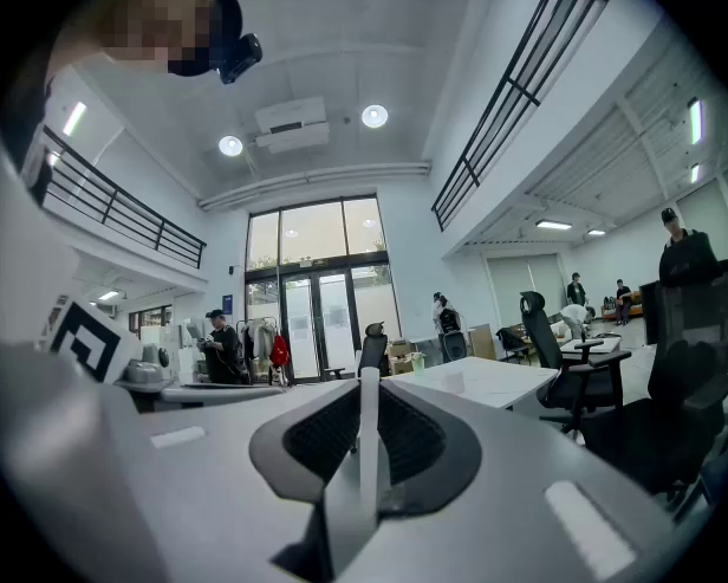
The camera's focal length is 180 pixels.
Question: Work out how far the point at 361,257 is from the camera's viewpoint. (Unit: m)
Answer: 4.02 m

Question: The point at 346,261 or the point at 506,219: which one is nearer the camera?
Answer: the point at 506,219

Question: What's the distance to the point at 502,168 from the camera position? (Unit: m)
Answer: 1.57 m

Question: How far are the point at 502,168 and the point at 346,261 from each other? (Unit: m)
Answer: 3.29 m

